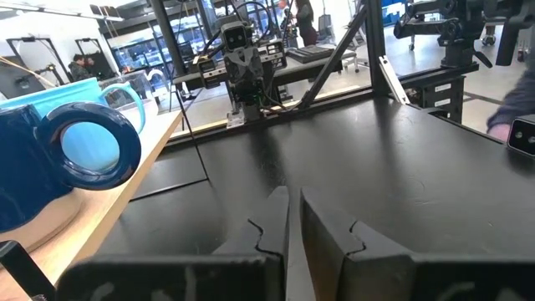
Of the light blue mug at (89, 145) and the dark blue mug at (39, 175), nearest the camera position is the dark blue mug.
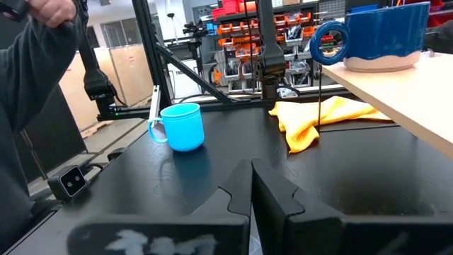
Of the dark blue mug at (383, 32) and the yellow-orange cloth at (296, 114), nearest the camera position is the dark blue mug.
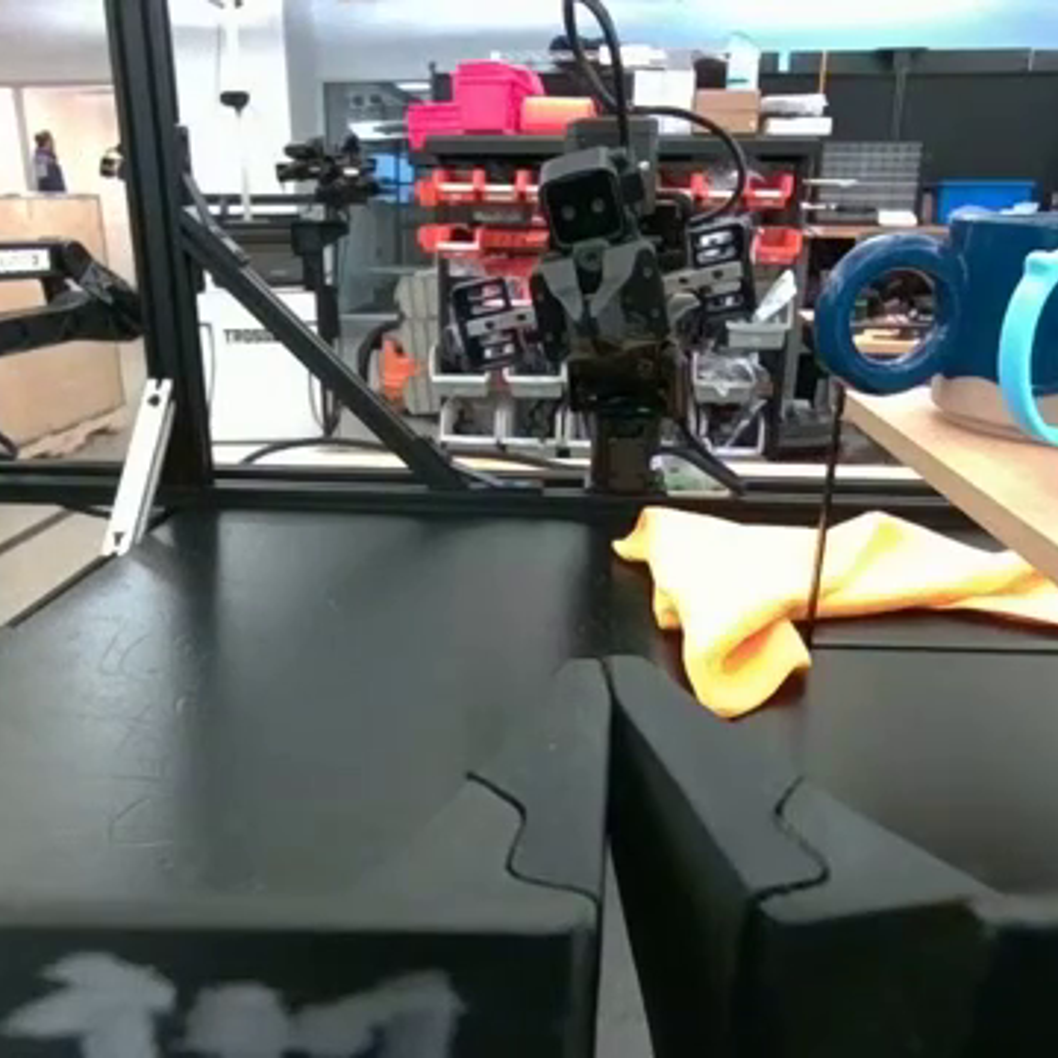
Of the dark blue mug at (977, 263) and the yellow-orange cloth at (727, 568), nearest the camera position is the dark blue mug.
